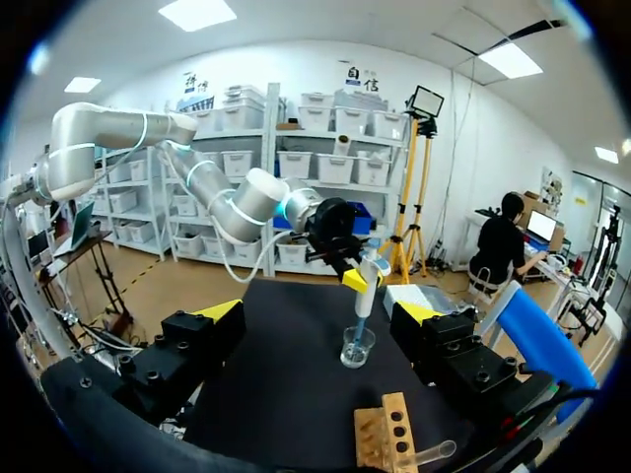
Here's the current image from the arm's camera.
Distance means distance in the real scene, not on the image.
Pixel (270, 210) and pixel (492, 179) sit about 3.10 m from each other.
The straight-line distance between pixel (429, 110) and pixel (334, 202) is 1.55 m.
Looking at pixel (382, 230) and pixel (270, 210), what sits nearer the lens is pixel (270, 210).
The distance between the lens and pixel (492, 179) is 2.10 m.
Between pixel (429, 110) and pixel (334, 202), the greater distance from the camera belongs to pixel (429, 110).
